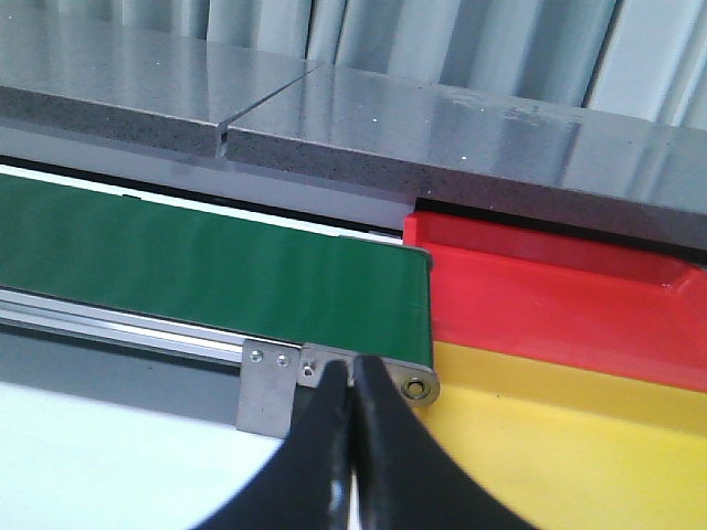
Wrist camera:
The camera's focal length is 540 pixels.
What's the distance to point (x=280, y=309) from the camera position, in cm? About 33.9 cm
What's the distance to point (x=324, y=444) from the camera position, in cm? About 8.0 cm
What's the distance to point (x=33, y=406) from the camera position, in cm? About 33.1 cm
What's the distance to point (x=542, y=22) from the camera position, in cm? About 116.7 cm
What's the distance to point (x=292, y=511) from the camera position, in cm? About 6.4 cm
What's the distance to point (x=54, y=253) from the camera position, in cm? About 35.8 cm
